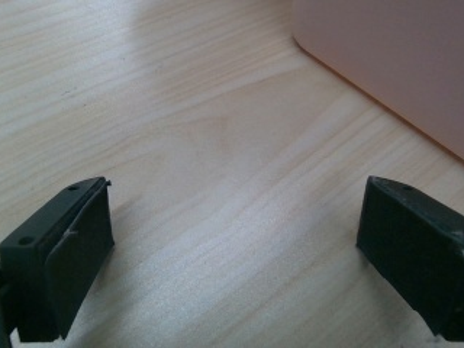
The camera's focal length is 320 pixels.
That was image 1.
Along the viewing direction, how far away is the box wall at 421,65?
111mm
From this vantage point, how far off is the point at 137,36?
147mm
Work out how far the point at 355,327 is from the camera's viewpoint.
94mm
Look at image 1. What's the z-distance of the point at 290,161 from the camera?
120mm
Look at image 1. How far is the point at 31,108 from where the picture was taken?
122mm
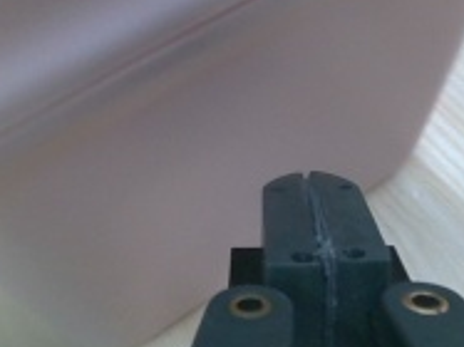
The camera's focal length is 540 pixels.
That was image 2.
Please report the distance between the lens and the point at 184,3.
72mm
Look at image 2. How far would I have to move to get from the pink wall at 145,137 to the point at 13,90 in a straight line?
24mm
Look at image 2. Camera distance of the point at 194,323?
185mm
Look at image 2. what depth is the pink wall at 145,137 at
86mm
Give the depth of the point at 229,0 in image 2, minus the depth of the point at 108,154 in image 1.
-39mm
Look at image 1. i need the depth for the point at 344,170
120mm
